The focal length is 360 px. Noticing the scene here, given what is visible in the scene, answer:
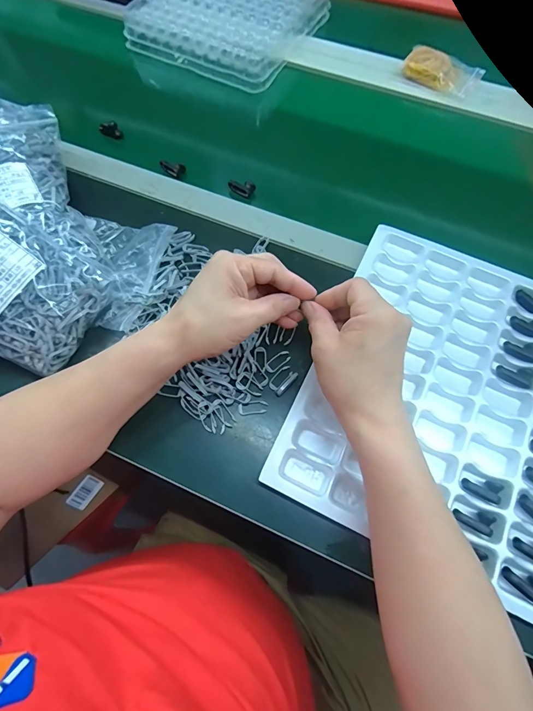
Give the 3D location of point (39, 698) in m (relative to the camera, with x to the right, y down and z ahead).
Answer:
(-0.118, 0.179, 0.188)

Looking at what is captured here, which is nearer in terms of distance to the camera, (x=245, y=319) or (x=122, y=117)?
(x=245, y=319)

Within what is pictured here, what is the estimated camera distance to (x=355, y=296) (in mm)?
291

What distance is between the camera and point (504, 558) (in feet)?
1.012

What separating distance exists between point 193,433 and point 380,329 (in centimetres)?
21.3

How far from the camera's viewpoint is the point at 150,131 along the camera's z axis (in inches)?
36.24

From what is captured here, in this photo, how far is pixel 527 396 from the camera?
0.364m

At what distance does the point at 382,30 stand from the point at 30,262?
2.348ft

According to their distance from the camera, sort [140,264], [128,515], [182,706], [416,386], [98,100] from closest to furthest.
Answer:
1. [182,706]
2. [416,386]
3. [140,264]
4. [128,515]
5. [98,100]

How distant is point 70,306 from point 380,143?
2.504ft

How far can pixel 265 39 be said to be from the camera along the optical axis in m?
0.539

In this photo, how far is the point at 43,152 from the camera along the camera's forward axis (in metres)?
0.425

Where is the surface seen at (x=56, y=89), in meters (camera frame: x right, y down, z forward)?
(-0.544, -0.690, 0.934)

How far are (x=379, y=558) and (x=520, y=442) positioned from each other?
18.5cm

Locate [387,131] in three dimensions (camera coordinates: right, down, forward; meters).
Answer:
(0.263, -0.486, 0.783)

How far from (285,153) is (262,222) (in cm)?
55.2

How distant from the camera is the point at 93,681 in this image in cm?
20.9

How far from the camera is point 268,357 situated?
39.2 cm

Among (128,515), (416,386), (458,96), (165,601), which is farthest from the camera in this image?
(128,515)

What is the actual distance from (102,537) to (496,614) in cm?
63.7

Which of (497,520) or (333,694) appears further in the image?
(333,694)

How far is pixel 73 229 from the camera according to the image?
0.412 m

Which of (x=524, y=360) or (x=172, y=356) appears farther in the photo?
(x=524, y=360)
